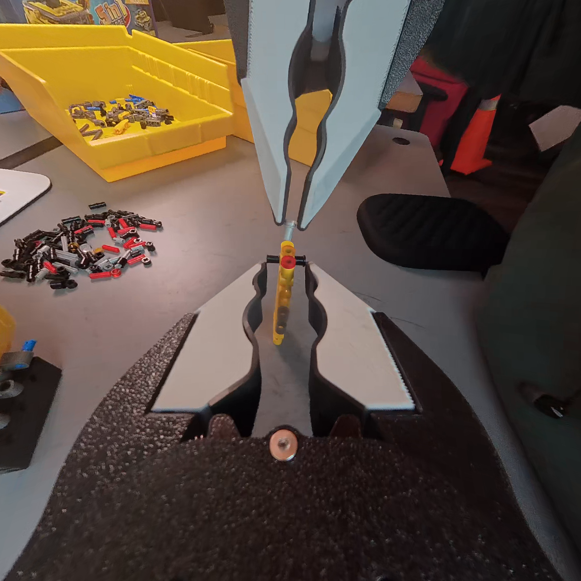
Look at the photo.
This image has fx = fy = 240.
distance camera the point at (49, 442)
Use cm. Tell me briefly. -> 14.4 cm from the camera.
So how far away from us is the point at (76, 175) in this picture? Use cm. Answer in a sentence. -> I'd estimate 31.2 cm.
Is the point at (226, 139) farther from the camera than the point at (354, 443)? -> Yes
